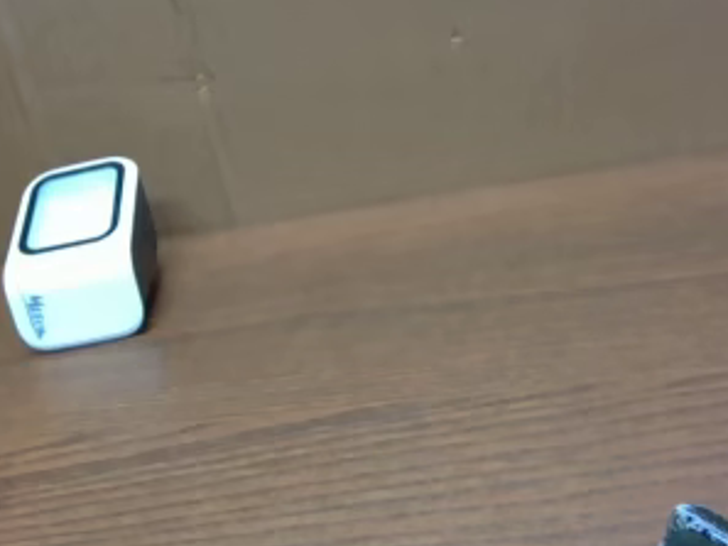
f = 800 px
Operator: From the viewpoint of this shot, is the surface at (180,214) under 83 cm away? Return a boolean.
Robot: true
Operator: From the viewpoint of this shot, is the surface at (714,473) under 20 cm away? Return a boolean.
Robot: false
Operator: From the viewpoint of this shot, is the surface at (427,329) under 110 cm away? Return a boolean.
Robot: true
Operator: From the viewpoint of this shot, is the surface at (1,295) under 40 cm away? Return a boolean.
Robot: false
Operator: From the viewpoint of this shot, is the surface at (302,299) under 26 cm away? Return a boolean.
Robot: false
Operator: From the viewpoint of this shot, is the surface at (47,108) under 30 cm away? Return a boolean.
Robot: false
